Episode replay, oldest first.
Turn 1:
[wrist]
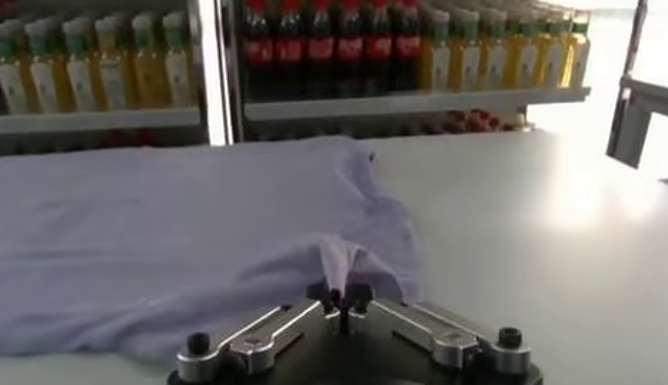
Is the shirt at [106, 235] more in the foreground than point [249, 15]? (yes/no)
Yes
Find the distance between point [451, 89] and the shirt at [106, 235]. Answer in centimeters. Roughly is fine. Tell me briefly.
Roughly 97 centimeters.
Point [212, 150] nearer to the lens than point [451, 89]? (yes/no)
Yes
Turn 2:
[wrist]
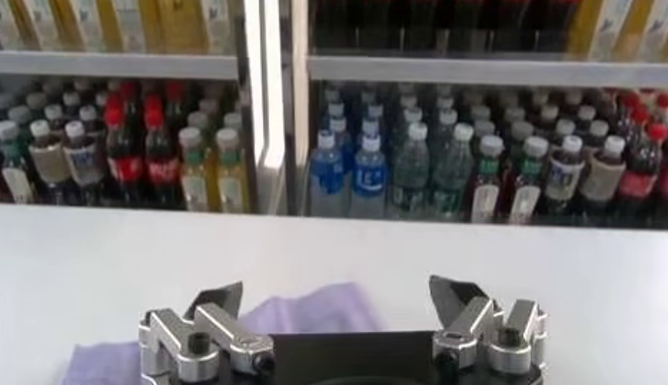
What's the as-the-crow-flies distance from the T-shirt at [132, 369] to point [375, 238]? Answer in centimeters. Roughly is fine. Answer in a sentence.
It's about 15 centimeters.
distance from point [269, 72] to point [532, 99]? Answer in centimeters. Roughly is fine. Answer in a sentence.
The distance is about 59 centimeters.
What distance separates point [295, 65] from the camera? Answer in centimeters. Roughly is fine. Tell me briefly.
Depth: 75 centimeters.
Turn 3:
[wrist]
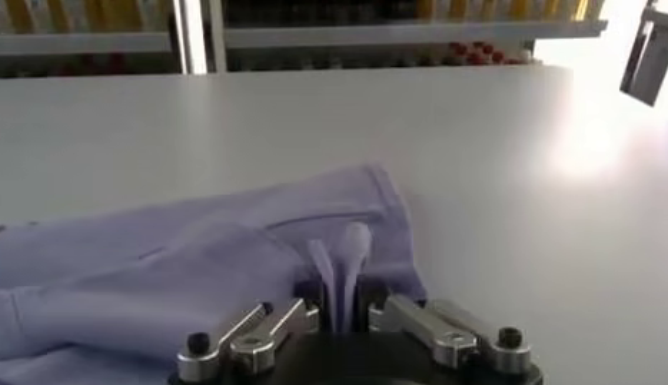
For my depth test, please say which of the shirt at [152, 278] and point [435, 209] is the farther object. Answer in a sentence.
Point [435, 209] is more distant.
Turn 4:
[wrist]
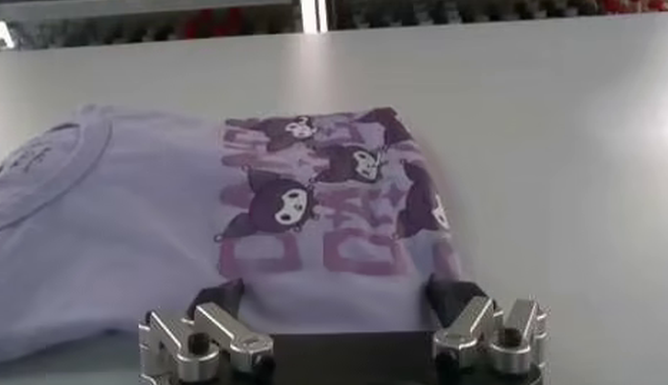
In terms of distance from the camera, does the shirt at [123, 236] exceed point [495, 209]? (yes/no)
No
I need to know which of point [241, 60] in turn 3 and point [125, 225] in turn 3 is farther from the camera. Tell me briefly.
point [241, 60] in turn 3
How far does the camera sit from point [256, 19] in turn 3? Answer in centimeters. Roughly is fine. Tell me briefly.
Looks like 101 centimeters.
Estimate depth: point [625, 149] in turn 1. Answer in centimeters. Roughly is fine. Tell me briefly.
111 centimeters.
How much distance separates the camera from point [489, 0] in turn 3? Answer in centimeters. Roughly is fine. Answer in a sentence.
I'd say 105 centimeters.
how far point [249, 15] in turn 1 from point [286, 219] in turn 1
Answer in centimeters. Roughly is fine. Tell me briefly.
roughly 76 centimeters
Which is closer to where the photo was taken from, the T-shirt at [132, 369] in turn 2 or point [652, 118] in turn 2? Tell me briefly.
Going with the T-shirt at [132, 369] in turn 2.
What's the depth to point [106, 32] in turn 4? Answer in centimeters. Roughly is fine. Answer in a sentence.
Point [106, 32] in turn 4 sits about 128 centimeters away.
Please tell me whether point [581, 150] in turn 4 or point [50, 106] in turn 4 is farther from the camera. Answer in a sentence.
Point [50, 106] in turn 4 sits farther back.
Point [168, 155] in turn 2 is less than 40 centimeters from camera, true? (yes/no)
No
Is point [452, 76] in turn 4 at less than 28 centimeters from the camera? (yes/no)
No
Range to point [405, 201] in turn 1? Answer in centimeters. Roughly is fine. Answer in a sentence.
Point [405, 201] in turn 1 sits about 46 centimeters away.
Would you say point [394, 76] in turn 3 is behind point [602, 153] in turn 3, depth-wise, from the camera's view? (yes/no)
Yes
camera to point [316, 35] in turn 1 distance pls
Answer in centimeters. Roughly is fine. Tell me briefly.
About 109 centimeters.
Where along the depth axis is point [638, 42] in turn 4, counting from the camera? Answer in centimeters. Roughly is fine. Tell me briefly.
About 46 centimeters.
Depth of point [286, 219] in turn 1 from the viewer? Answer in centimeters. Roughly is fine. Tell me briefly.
Around 43 centimeters.
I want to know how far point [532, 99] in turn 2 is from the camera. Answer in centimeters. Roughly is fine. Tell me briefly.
Approximately 100 centimeters.
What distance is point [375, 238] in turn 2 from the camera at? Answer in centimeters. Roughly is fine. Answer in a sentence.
The camera is 29 centimeters from point [375, 238] in turn 2.
